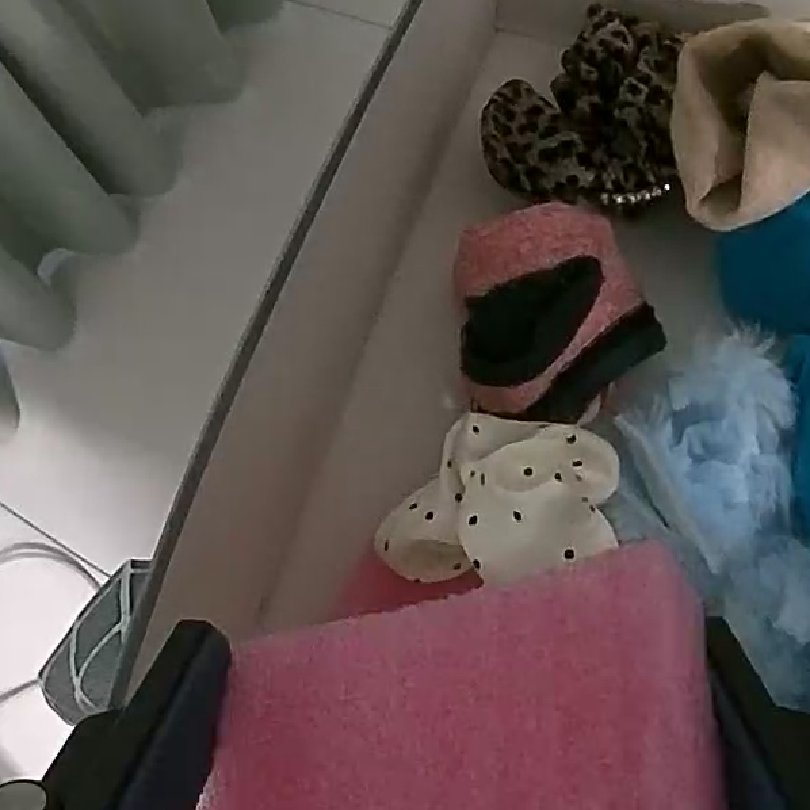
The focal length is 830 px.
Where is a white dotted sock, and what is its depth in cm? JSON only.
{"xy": [497, 511], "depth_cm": 19.2}
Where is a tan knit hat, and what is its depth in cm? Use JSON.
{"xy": [755, 125], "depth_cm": 20.6}
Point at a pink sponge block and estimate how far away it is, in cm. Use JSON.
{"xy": [457, 761], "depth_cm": 9.0}
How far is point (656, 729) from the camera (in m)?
0.084
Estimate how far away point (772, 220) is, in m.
0.237
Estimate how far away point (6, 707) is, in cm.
78.4
